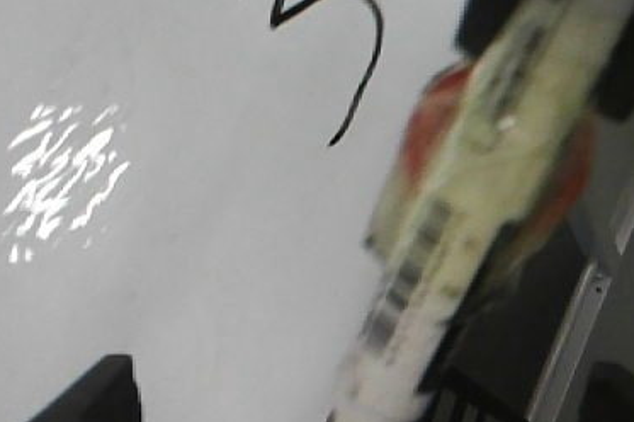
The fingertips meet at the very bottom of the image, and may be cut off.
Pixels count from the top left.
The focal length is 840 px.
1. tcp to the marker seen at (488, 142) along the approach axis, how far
1.0cm
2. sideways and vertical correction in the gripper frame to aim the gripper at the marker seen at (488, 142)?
1.8cm to the right / 3.7cm up
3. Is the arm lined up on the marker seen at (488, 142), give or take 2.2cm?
Nope
